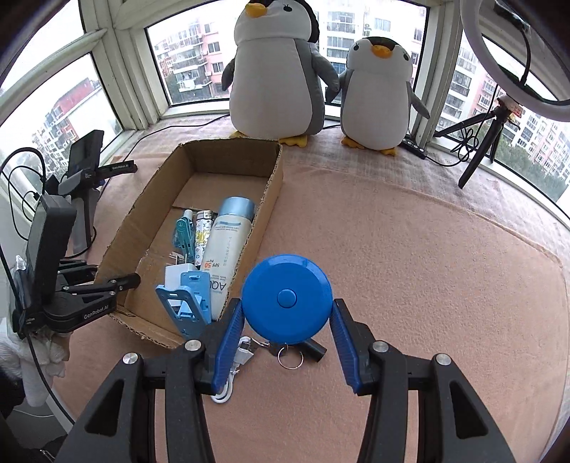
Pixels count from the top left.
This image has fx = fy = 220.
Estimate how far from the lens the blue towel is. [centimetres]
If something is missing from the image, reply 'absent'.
absent
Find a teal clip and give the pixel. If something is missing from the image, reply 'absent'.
[182, 232]
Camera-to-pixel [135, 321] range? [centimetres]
18.8 centimetres
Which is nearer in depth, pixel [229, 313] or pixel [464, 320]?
pixel [229, 313]
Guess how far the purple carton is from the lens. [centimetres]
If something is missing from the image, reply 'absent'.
absent
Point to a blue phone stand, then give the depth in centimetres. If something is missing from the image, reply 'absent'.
[189, 306], 17.1 centimetres
